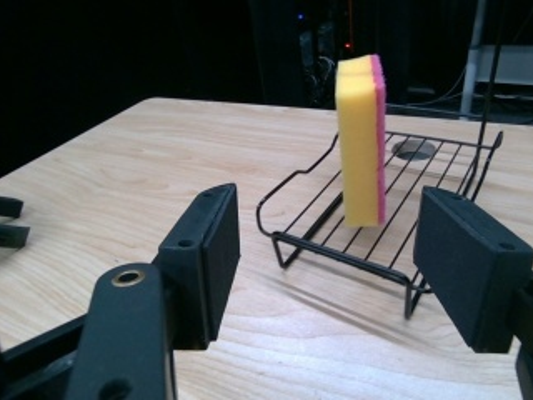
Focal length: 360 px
Q: The yellow sponge @ [360, 87]: how long?
A: 12.3 cm
Q: How wide must the gripper open to fit around the yellow sponge @ [360, 87]?
A: 2.8 cm
